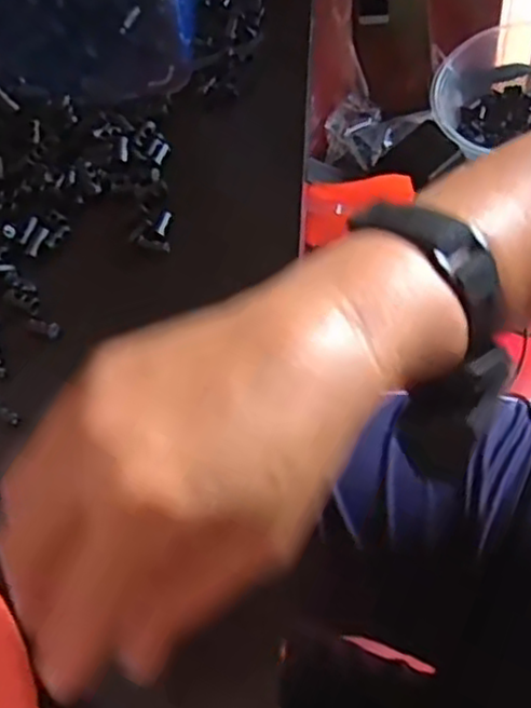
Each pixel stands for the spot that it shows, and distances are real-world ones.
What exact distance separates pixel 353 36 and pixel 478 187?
1.451 ft

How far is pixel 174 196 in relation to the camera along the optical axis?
418 millimetres

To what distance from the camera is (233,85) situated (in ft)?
1.460

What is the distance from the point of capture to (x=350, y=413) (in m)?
0.242

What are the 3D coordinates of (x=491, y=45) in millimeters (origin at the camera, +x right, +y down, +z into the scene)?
(227, -310, 724)

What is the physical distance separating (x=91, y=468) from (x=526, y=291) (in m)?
0.181

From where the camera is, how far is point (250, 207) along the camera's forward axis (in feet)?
1.323

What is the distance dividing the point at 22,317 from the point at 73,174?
3.52 inches

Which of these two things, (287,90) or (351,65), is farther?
(351,65)

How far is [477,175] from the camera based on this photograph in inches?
13.33

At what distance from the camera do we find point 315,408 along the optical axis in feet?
0.781

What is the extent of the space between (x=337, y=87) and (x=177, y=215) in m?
0.393

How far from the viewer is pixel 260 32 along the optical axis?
0.462 metres

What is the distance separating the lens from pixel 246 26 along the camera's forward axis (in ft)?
1.527

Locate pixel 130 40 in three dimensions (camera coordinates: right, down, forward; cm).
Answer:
(-8.7, -20.2, 47.7)

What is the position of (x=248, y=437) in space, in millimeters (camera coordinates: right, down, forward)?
(-5, 24, 229)

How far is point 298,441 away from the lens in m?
0.235

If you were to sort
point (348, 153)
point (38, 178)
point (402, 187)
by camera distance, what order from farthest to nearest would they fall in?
point (348, 153) > point (402, 187) > point (38, 178)

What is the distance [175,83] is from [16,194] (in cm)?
11.7

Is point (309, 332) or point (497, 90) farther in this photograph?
point (497, 90)

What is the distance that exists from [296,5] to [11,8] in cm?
18.0

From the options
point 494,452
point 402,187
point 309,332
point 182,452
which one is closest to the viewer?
point 182,452

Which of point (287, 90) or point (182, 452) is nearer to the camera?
point (182, 452)
